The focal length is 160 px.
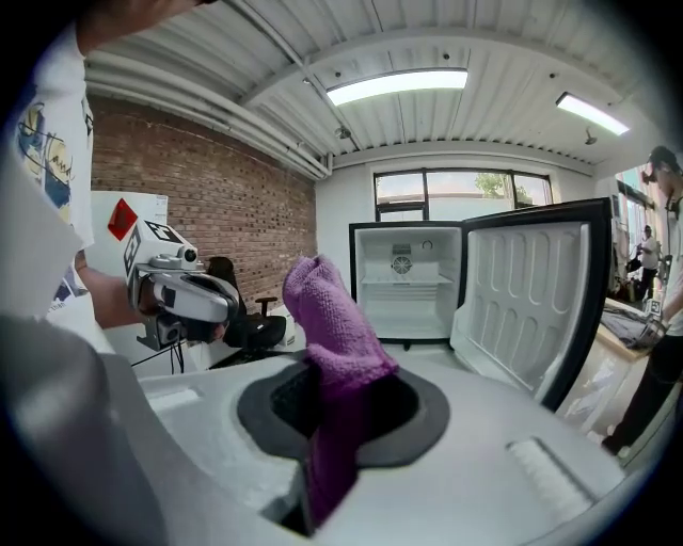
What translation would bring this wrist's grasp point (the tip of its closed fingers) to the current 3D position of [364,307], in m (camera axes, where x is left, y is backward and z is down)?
(-0.082, -0.586, 0.111)

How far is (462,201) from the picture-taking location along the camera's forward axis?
2235 mm

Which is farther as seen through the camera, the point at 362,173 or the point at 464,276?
the point at 362,173

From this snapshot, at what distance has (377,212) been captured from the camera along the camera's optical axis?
2667 mm

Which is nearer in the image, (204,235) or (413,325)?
(413,325)

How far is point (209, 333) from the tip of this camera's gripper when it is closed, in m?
0.140

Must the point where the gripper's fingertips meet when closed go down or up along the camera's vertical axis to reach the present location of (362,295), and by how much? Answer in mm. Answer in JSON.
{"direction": "down", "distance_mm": 49}

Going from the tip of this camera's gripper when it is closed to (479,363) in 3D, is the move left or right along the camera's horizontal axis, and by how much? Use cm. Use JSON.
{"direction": "right", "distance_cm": 37.8}

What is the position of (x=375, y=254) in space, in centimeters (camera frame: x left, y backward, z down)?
(-12.8, -73.2, -7.5)

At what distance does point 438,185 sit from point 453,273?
2580 millimetres

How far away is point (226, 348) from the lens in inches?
51.46

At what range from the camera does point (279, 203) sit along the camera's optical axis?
2042 mm

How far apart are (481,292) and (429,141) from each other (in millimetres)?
2705

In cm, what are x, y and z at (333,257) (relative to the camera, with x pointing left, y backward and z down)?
(25.4, -292.6, -23.8)

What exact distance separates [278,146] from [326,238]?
5.510ft

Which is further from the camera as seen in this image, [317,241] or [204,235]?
[317,241]

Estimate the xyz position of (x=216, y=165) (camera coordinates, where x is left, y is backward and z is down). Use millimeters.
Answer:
(1295, -1156, -1035)

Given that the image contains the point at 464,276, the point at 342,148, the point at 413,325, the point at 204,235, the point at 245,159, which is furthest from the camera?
the point at 342,148

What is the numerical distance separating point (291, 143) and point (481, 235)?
2.170m

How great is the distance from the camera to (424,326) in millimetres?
611

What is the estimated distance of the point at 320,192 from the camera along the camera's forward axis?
2803 mm

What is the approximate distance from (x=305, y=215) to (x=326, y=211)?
1.343 ft

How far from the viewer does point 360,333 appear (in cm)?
8.4

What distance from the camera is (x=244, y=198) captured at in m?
1.545

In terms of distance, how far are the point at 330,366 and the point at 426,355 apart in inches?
23.05

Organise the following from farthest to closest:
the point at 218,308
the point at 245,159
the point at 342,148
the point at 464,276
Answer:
1. the point at 342,148
2. the point at 245,159
3. the point at 464,276
4. the point at 218,308

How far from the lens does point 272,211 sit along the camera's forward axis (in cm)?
195.2
